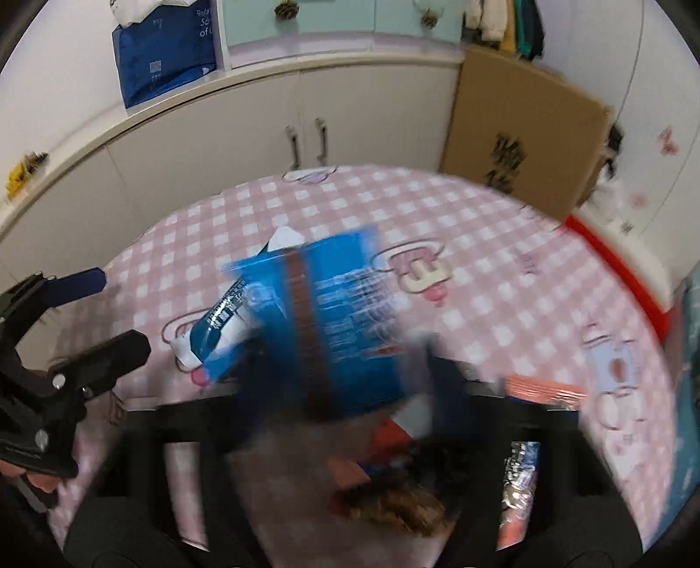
How far is the blue snack bag from me, looking through this camera? Roughly is fine. Tell me briefly. About 0.11 metres.
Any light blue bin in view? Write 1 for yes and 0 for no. 0
Give a pixel on an orange-and-dark wrapper, and its distance along the optical axis in m. column 394, row 476, 0.09 metres
